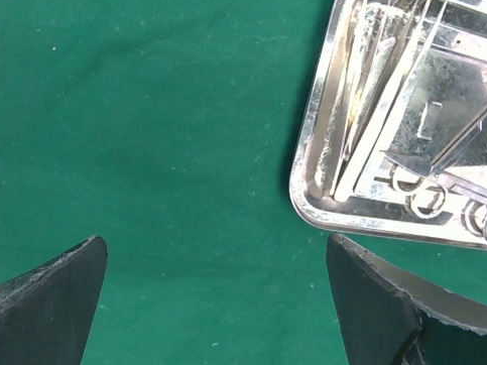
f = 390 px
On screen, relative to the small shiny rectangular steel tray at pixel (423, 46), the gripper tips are lower.
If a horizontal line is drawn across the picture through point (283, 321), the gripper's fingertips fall above it.
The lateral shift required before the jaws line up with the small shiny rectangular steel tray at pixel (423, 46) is 5.0 inches to the right.
